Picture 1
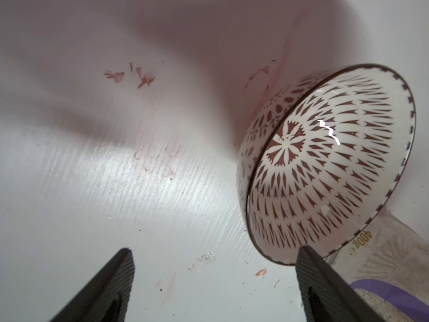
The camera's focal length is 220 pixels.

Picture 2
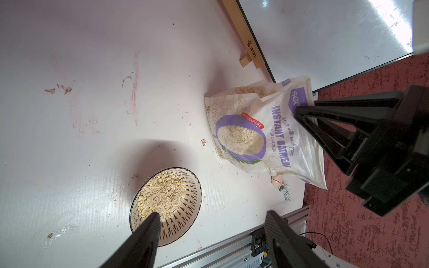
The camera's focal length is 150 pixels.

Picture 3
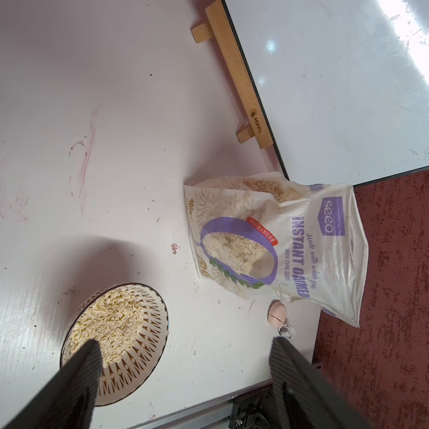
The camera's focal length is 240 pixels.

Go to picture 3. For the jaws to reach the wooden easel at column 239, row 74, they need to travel 7.3 cm right, 9.8 cm up and 31.2 cm forward.
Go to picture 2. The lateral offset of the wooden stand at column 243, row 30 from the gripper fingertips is 6.3 cm right.
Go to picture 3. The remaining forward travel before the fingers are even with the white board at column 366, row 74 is 28.7 cm.
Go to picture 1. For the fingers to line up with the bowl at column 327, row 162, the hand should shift 8.6 cm right.
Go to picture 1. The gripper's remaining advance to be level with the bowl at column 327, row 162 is 7.8 cm.
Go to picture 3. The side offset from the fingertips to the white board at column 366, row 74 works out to 23.1 cm right.
